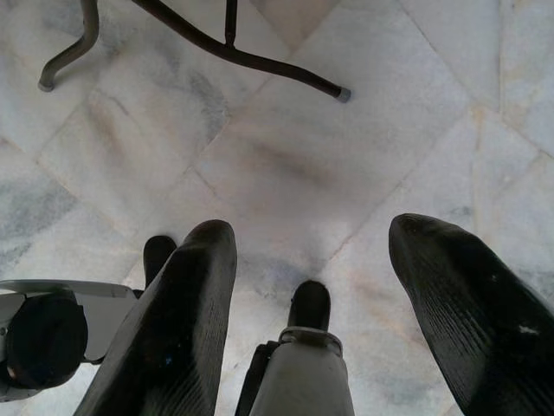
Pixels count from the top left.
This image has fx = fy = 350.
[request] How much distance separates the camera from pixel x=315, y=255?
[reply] 64.9 cm
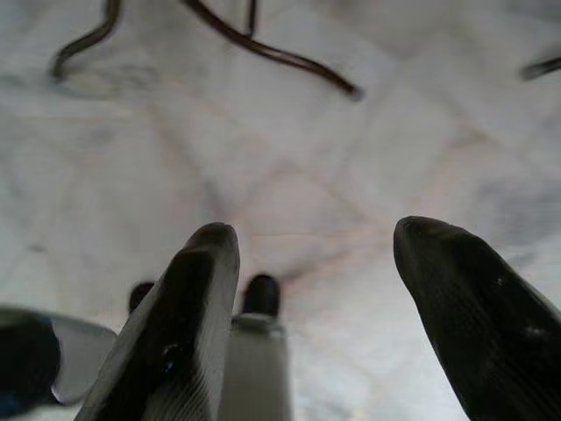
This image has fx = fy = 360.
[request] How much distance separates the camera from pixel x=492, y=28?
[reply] 83.2 cm
